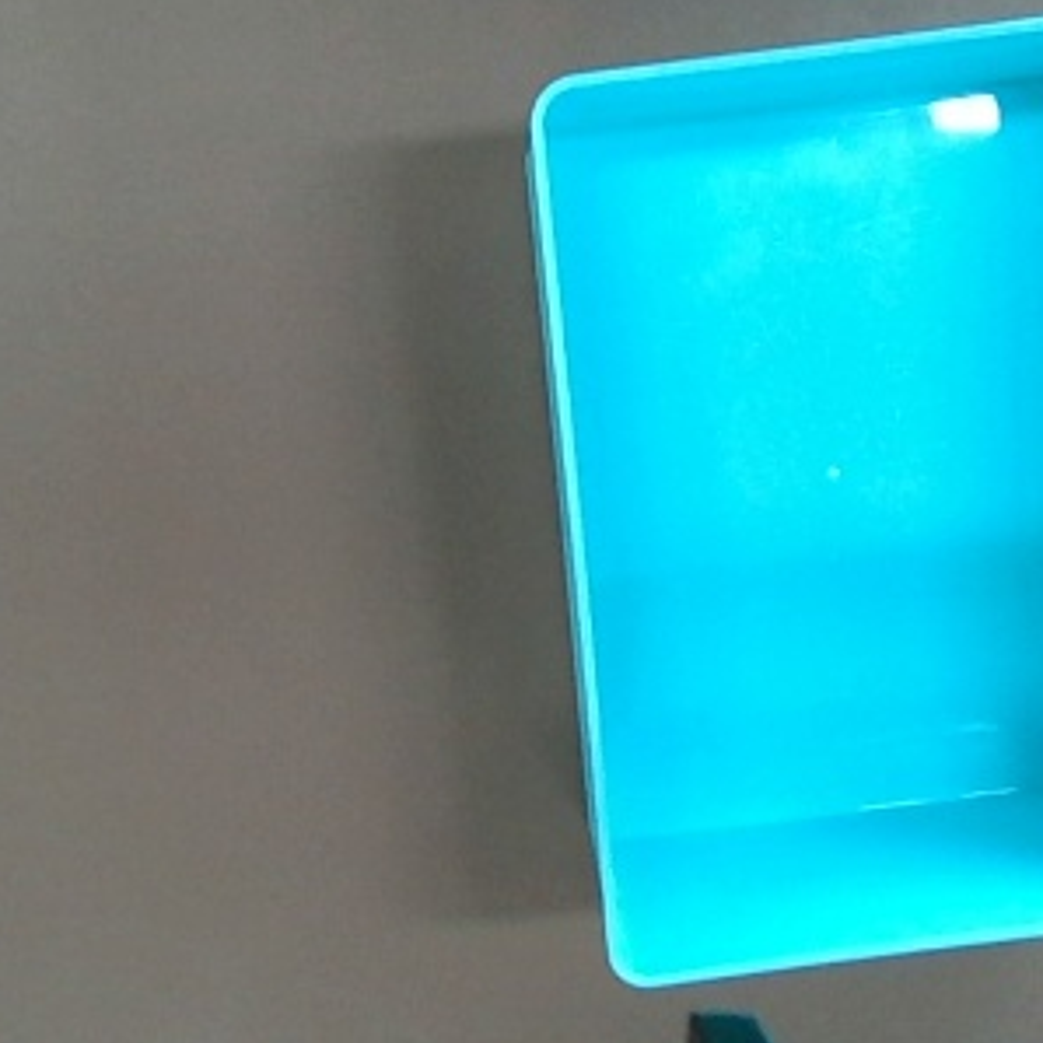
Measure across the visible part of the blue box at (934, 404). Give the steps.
Real size ≈ 31.7 cm
Endpoints: (900, 38), (985, 940)
Size in the image = √((985 - 900)² + (940 - 38)²) = 906 px
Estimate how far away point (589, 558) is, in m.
0.56
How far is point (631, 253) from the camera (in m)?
0.54
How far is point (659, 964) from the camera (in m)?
0.50
